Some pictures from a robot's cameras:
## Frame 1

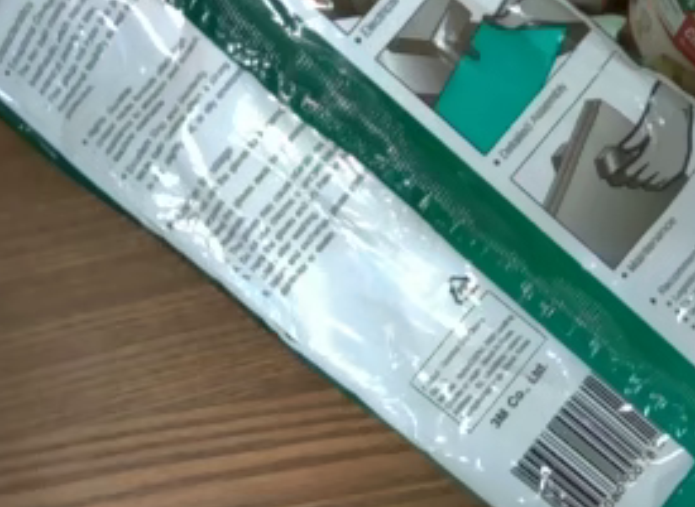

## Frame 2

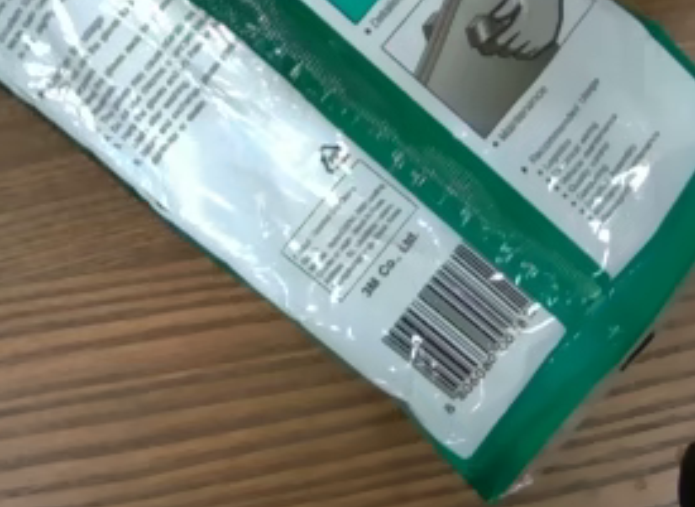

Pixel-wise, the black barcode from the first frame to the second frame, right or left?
left
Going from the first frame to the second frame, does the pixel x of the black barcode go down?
yes
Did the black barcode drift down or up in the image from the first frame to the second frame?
up
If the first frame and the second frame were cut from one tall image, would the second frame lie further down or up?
down
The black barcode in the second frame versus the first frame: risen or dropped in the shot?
risen
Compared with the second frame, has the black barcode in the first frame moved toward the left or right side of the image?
right
